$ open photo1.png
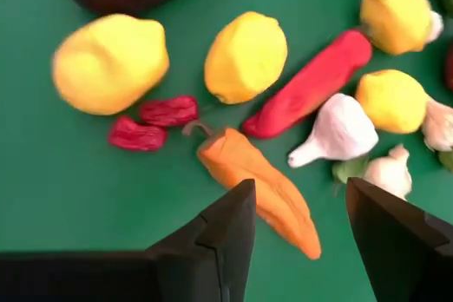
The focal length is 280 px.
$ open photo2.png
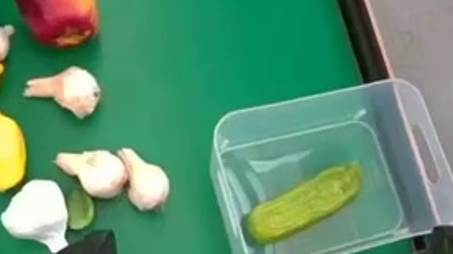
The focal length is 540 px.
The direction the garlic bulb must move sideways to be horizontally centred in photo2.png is right.
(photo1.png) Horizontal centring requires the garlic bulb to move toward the left.
